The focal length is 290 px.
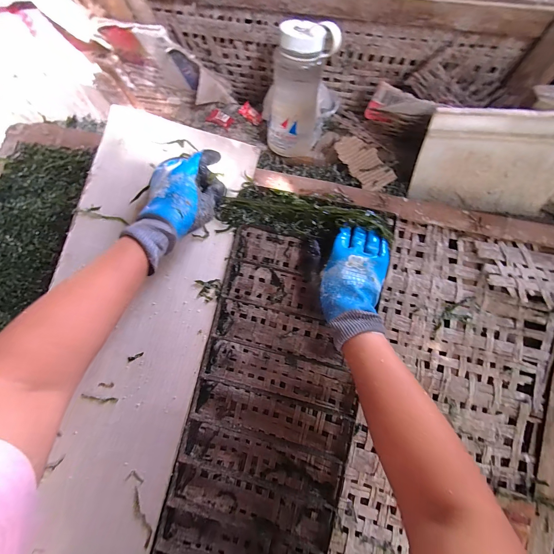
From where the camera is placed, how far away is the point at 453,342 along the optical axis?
0.409 meters

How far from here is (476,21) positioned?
0.408 metres

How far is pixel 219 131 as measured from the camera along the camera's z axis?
59.9 centimetres

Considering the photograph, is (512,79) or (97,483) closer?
(97,483)

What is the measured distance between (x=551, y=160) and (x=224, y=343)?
0.546m

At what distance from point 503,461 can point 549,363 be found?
0.495 ft

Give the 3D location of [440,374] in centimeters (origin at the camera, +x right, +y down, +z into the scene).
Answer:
(23.1, 13.8, 40.3)

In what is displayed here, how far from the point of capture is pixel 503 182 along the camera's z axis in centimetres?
44.3

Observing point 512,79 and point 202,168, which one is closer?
point 202,168

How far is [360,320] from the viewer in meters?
0.344

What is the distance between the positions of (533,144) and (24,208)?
0.783 m

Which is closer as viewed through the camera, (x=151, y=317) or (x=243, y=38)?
(x=151, y=317)

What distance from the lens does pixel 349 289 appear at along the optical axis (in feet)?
1.175

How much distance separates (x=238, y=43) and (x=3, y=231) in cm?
52.8

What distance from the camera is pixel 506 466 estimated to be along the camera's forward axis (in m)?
0.392

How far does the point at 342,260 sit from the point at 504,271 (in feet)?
0.819

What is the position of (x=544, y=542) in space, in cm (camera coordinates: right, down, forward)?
(35.0, 34.7, 37.4)

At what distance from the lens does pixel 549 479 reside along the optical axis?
38.2 cm

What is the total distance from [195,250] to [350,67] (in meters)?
0.437

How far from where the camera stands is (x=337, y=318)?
34.8 centimetres

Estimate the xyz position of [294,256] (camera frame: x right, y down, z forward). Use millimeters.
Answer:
(28, -32, 453)
